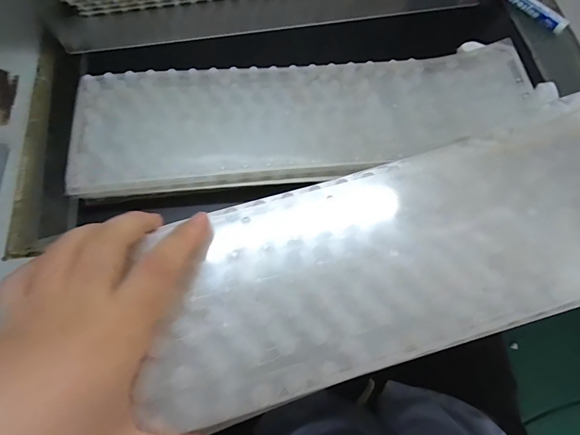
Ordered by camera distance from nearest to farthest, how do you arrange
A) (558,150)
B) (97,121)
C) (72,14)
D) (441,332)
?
(441,332), (558,150), (97,121), (72,14)

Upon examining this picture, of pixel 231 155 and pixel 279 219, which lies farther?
pixel 231 155

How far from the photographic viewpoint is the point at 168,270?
7.38 inches

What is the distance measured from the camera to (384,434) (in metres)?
0.351

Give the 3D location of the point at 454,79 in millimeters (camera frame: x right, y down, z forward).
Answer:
(158, -133, 347)

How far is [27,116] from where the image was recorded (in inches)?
14.06

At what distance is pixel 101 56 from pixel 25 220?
193mm

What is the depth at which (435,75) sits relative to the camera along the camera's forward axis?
0.351m

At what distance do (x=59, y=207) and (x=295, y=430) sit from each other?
0.336 m

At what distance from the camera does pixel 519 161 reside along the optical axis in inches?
9.84

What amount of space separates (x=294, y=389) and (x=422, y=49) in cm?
43.6

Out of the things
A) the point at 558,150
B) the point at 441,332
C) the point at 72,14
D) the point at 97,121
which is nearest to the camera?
the point at 441,332

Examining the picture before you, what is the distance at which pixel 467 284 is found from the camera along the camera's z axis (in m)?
0.217

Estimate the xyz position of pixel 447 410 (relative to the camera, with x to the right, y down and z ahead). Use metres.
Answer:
(0.185, 0.226, 0.422)

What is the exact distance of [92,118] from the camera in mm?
314

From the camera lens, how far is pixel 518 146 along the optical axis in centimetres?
25.8

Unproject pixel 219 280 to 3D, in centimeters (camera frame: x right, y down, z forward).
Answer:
(-4.1, 3.7, 21.0)

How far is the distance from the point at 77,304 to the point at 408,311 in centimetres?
17.4

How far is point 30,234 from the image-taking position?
12.18 inches

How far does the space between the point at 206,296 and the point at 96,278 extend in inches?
2.28

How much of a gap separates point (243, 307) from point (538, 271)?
7.20 inches

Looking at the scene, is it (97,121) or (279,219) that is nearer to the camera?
(279,219)
